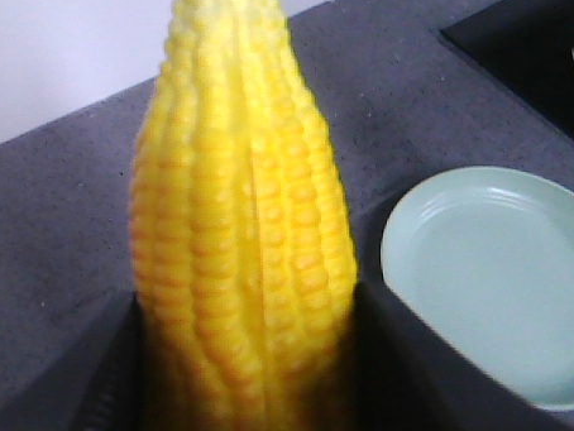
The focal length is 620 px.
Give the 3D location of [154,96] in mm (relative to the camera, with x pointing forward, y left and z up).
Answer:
(104, 22, 20)

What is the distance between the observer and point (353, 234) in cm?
50.8

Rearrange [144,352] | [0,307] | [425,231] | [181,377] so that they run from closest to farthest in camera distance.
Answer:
[181,377] → [144,352] → [0,307] → [425,231]

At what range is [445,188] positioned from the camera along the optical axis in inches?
20.31

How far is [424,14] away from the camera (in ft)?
2.176

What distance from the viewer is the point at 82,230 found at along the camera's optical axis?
0.487 metres

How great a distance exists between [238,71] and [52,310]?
0.399 meters

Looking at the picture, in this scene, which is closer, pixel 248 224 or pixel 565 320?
pixel 248 224

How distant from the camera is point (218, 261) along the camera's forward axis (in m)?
0.096

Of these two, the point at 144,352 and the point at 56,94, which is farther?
the point at 56,94

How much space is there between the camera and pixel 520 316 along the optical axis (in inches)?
18.72

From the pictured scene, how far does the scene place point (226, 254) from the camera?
0.316ft

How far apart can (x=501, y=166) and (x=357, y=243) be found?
156mm

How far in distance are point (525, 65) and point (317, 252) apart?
591 millimetres

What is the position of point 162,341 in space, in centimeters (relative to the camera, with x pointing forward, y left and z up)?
(10.1, 2.0, -2.0)

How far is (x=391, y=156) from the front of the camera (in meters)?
0.554

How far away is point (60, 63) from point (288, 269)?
0.465m
